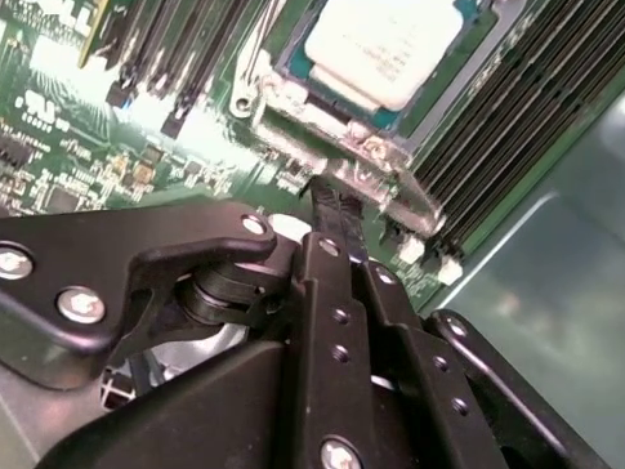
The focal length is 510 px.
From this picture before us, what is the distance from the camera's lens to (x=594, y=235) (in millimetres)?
181

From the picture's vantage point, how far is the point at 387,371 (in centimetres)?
10.0

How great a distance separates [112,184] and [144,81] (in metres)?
0.048

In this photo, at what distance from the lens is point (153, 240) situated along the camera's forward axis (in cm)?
9.1

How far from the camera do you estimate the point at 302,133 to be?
7.81 inches

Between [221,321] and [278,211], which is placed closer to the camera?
[221,321]

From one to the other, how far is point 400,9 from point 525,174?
8.5 cm

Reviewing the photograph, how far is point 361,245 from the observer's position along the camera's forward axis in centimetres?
14.0

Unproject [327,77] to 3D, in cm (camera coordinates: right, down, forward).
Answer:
(0.5, -5.5, 18.2)

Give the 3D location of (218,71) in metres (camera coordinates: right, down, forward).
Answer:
(-0.034, -0.058, 0.183)

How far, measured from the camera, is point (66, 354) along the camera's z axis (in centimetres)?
6.4

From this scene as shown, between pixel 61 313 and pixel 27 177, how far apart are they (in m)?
0.160

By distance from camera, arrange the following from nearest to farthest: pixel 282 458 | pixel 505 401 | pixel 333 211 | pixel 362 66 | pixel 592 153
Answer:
pixel 282 458, pixel 505 401, pixel 333 211, pixel 362 66, pixel 592 153

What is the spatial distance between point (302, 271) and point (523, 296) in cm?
12.2

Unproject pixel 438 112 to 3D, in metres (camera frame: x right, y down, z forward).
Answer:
(0.047, -0.046, 0.196)

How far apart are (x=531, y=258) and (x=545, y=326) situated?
3.2 centimetres

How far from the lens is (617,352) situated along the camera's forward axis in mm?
153

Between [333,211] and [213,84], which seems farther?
[213,84]

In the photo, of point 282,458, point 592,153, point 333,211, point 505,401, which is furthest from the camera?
point 592,153

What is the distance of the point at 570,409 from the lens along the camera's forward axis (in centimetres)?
15.7

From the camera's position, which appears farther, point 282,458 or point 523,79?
point 523,79

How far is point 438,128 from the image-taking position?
199 mm

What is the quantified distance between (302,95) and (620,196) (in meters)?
0.116
